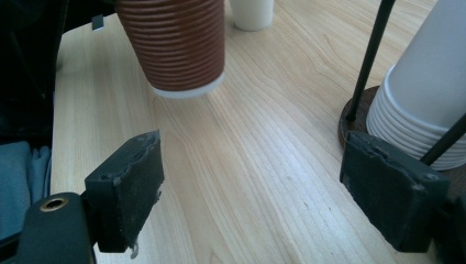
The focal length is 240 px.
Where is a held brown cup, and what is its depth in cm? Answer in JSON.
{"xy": [173, 44], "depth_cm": 15.1}
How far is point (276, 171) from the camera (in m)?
0.206
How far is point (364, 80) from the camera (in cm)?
17.1
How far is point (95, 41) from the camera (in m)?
0.384
